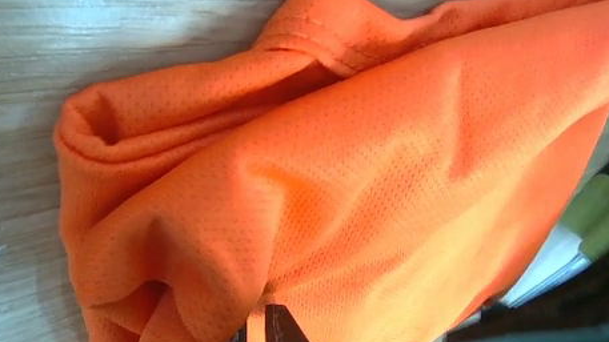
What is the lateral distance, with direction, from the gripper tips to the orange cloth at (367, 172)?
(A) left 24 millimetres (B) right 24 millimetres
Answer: (B)
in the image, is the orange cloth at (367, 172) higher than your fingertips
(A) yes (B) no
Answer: (A)
